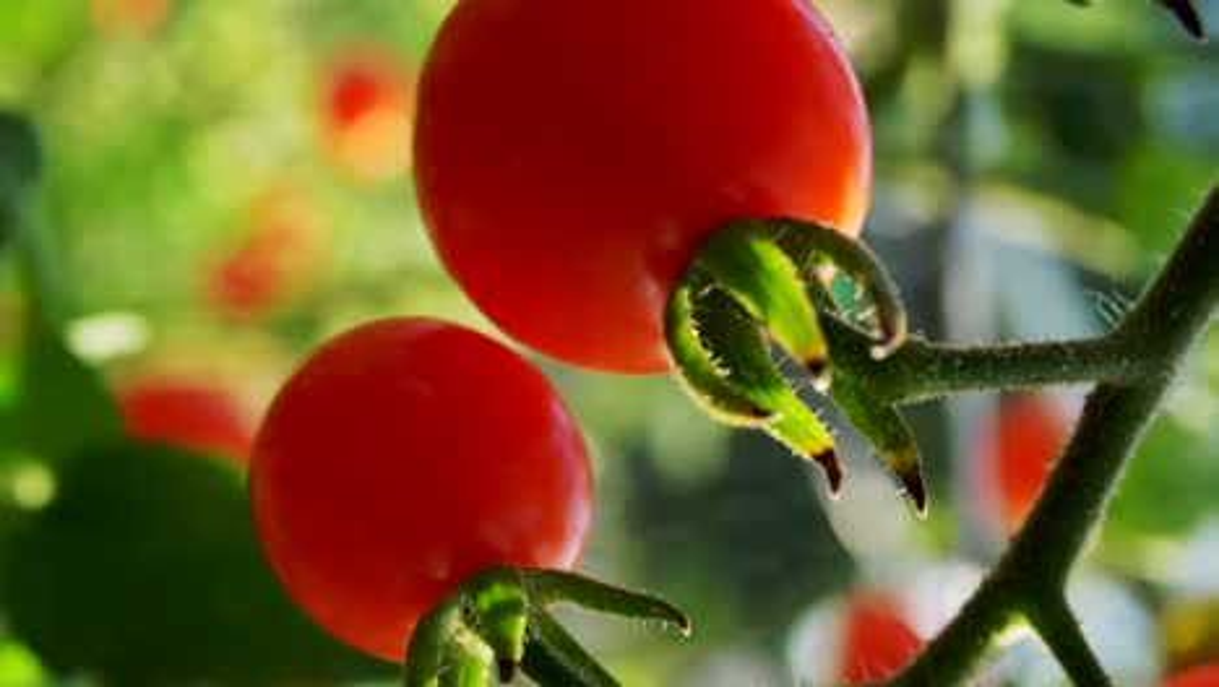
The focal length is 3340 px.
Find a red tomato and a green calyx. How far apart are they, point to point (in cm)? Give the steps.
Red tomato: pixel (412, 477), depth ≈ 26.0 cm
Green calyx: pixel (790, 318), depth ≈ 22.5 cm
Difference across the image ≈ 3.0 cm
Depth difference = 26.0 − 22.5 = 3.5 cm
Total distance = √(difference across the image² + depth difference²) = √(3.0² + 3.5²) = 4.6 cm
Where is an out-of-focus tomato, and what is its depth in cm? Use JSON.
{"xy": [188, 415], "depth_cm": 40.2}
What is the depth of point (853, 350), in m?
0.232
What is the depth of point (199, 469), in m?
0.336
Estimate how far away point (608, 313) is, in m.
0.245
